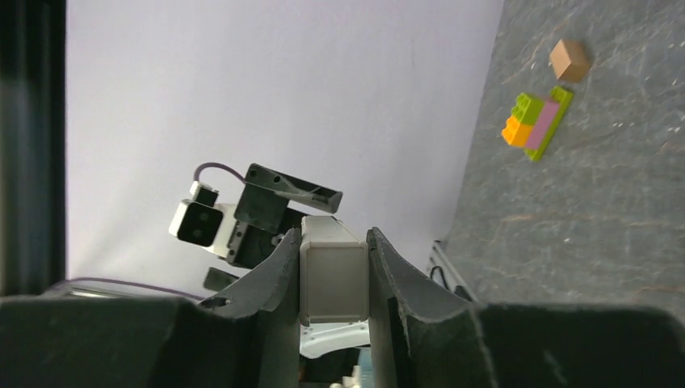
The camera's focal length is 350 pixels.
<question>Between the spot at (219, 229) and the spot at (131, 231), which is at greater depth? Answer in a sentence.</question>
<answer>Of the spot at (219, 229) and the spot at (131, 231), the one farther from the camera is the spot at (131, 231).</answer>
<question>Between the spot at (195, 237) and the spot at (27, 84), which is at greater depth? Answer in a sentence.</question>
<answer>Of the spot at (195, 237) and the spot at (27, 84), the one farther from the camera is the spot at (27, 84).</answer>
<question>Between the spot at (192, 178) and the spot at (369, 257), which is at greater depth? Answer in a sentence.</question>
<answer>Of the spot at (192, 178) and the spot at (369, 257), the one farther from the camera is the spot at (192, 178).</answer>
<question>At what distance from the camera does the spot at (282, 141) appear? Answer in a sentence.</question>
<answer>The distance between the lens and the spot at (282, 141) is 822mm.</answer>
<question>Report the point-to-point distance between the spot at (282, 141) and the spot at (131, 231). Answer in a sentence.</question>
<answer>Taking depth into account, the spot at (282, 141) and the spot at (131, 231) are 450mm apart.</answer>
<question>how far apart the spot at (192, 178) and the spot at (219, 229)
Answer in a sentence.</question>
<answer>The spot at (192, 178) and the spot at (219, 229) sit about 526mm from each other.</answer>
